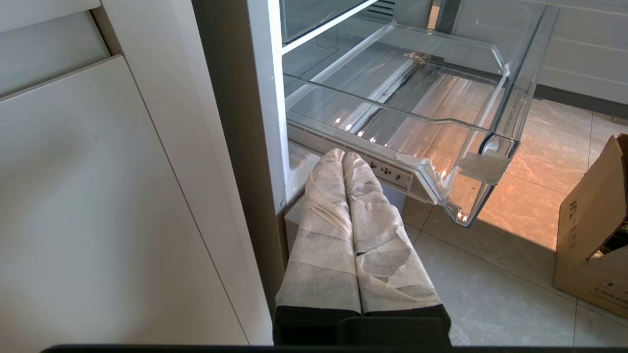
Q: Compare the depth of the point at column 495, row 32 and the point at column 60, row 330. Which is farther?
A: That would be the point at column 495, row 32.
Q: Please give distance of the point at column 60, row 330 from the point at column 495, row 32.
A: Just about 80.4cm.
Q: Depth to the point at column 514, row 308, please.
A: Somewhere near 115.8cm.
